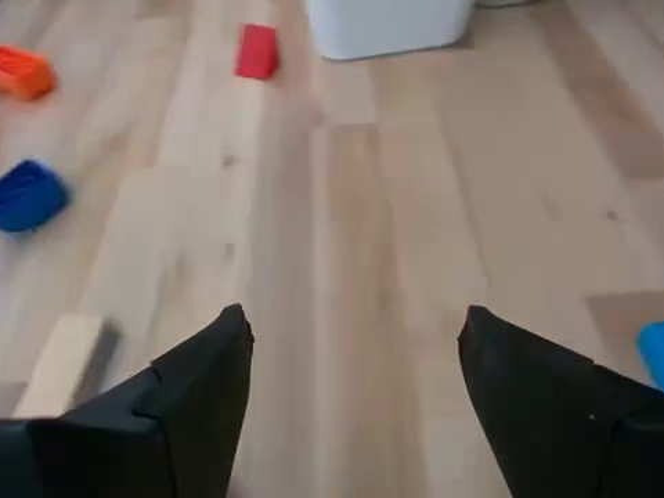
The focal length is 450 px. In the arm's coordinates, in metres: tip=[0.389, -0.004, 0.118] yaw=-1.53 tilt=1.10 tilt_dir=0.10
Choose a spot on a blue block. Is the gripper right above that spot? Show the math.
Blue block: at (24, 199)
Going straight down, the gripper lands at: (367, 465)
Gap right in the image ≈ -0.190 m
Gap up in the image ≈ 0.143 m
Image right, in the arm's axes = (cos(yaw), sin(yaw)) = (cos(-1.53), sin(-1.53)) = (0.041, -0.999)
Image up, in the arm's axes = (-sin(yaw), cos(yaw)) = (0.999, 0.041)
Move = gap right · image right + gap up · image up = -0.190 · (0.041, -0.999) + 0.143 · (0.999, 0.041) = (0.135, 0.196) m
New position = tip + move = (0.389, -0.004) + (0.135, 0.196) = (0.524, 0.192) m
Length of the move = √(0.135² + 0.196²) = 0.238 m
Lined up (within 0.02 m)? 0.238 ≥ 0.02, so no
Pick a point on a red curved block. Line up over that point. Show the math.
Red curved block: at (257, 56)
Going straight down, the gripper lands at: (367, 465)
Gap right in the image ≈ -0.059 m
Gap up in the image ≈ 0.291 m
Image right, in the arm's axes = (cos(yaw), sin(yaw)) = (cos(-1.53), sin(-1.53)) = (0.041, -0.999)
Image up, in the arm's axes = (-sin(yaw), cos(yaw)) = (0.999, 0.041)
Move = gap right · image right + gap up · image up = -0.059 · (0.041, -0.999) + 0.291 · (0.999, 0.041) = (0.288, 0.071) m
New position = tip + move = (0.389, -0.004) + (0.288, 0.071) = (0.677, 0.067) m
Length of the move = √(0.288² + 0.071²) = 0.297 m
Lined up before moving (within 0.02 m)? 0.297 ≥ 0.02, so no
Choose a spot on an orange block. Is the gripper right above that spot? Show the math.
Orange block: at (14, 69)
Going straight down, the gripper lands at: (367, 465)
Gap right in the image ≈ -0.257 m
Gap up in the image ≈ 0.293 m
Image right, in the arm's axes = (cos(yaw), sin(yaw)) = (cos(-1.53), sin(-1.53)) = (0.041, -0.999)
Image up, in the arm's axes = (-sin(yaw), cos(yaw)) = (0.999, 0.041)
Move = gap right · image right + gap up · image up = -0.257 · (0.041, -0.999) + 0.293 · (0.999, 0.041) = (0.282, 0.269) m
New position = tip + move = (0.389, -0.004) + (0.282, 0.269) = (0.671, 0.265) m
Length of the move = √(0.282² + 0.269²) = 0.390 m
Lined up (within 0.02 m)? 0.390 ≥ 0.02, so no
